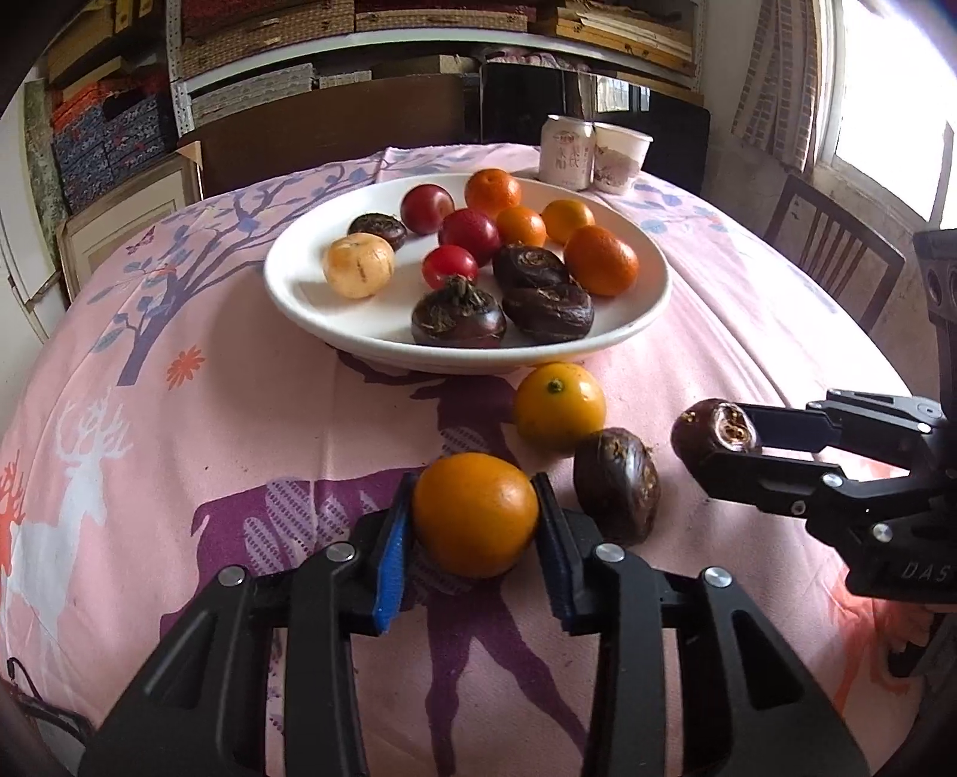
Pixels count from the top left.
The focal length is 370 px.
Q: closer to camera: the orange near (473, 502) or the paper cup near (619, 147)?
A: the orange
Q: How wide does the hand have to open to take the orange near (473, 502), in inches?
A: 1.4 inches
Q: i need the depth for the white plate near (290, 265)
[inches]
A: 7.9 inches
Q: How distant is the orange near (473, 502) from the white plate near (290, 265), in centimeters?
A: 19.1 centimeters
